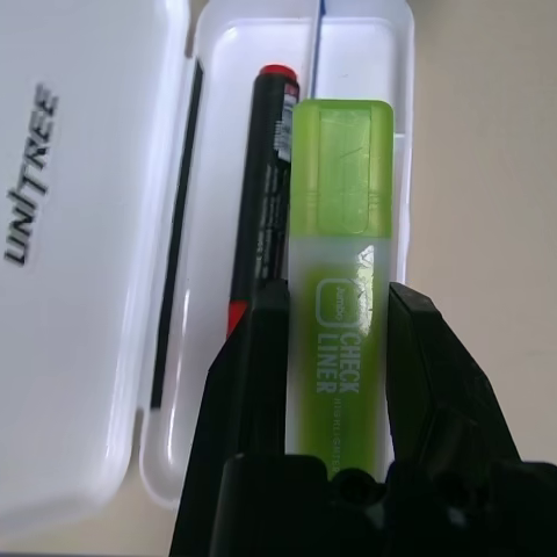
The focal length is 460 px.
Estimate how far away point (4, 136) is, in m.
0.124
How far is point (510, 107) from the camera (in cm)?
17.7
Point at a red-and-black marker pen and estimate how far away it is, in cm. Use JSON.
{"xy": [265, 196], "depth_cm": 16.4}
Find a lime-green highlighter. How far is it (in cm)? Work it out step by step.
Pixel: (342, 138)
Edges: (289, 287), (387, 289)
Apparent size = √((387 - 289)² + (289 - 287)²) = 98 px
Real size ≈ 2.3 cm
Depth = focal length × real size / apparent size = 460 × 2.3 / 98 = 10.8 cm
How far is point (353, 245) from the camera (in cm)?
10.7
